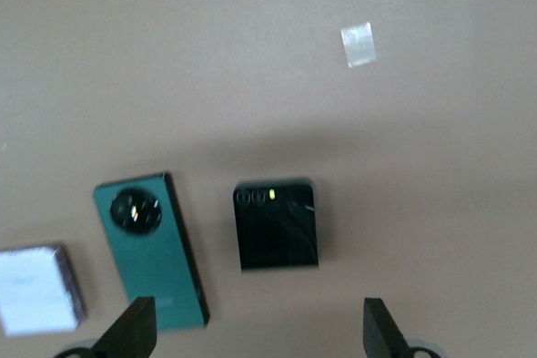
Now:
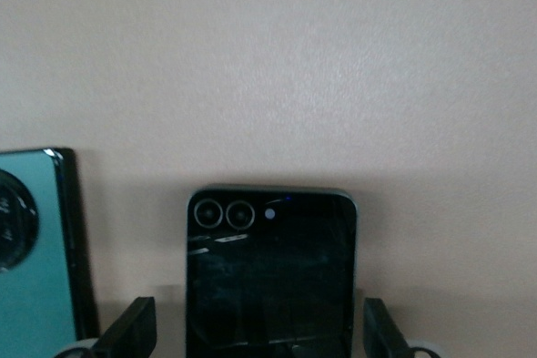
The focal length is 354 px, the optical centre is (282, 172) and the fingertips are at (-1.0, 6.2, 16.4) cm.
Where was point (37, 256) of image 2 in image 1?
[163, 226]
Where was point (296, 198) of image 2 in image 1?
[283, 187]
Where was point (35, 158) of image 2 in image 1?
[156, 180]
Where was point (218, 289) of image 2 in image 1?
[252, 231]
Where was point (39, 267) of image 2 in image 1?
[165, 231]
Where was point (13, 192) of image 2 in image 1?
[148, 198]
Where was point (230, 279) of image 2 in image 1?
[257, 226]
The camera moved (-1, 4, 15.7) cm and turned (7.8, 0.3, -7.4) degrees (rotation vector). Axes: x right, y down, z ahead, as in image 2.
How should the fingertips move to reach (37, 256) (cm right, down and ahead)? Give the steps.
Same point in image 1: (163, 226)
Lens distortion: small
With the camera's turn undone = (163, 226) rotated by (-7.8, -0.3, 7.4) degrees = (148, 260)
Disparity in x = 148 − 37 = 111 px
Pixels from centre = 148 − 282 = -134 px
Depth = (focal length × move right − pixels from centre × move ahead) / disparity = (354 × (-1) − (-134) × 15.7) / 111 = (-354 − (-2103.8)) / 111 = 1749.8 / 111 = 15.8 cm
Right of the camera ≈ -11.1 cm
Down from the camera ≈ 3.8 cm
From the fingertips = (right, down, depth) − fingertips = (-11.1, 3.8, 15.8) − (-1.0, 6.2, 16.4) = (-10.1, -2.4, -0.6) cm
Between the fingers? no
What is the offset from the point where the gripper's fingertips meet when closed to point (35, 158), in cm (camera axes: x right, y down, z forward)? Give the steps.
Same point in image 1: (156, 180)
Lens distortion: small
With the camera's turn undone = (156, 180) rotated by (-7.8, -0.3, 7.4) degrees = (150, 212)
Disparity in x = 150 − 35 = 115 px
Pixels from centre = 150 − 282 = -132 px
Depth = (focal length × move right − pixels from centre × move ahead) / disparity = (354 × (-1) − (-132) × 15.7) / 115 = (-354 − (-2072.4)) / 115 = 1718.4 / 115 = 14.9 cm
Right of the camera = (x − centre x) × depth / focal length = (35 − 282) × 14.9 / 354 = -10.4 cm
Down from the camera = (y − centre y) × depth / focal length = (158 − 172) × 14.9 / 354 = -0.6 cm
From the fingertips = (right, down, depth) − fingertips = (-10.4, -0.6, 14.9) − (-1.0, 6.2, 16.4) = (-9.4, -6.8, -1.5) cm
Between the fingers? no
